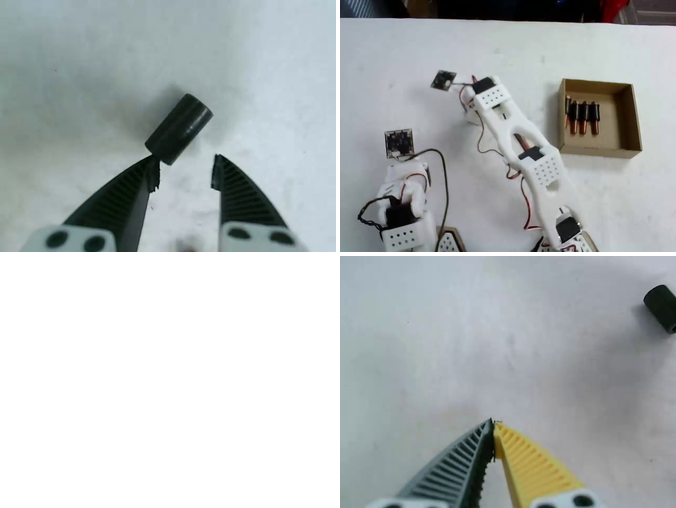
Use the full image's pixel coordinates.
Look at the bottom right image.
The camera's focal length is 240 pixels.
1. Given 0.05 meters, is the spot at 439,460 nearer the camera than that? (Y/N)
N
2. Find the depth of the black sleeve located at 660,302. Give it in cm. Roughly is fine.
Maybe 17 centimeters.
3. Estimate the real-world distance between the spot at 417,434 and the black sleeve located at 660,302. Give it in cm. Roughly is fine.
It comes to 20 centimeters.
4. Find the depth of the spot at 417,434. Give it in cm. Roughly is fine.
Maybe 17 centimeters.
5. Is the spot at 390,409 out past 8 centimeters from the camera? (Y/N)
Y
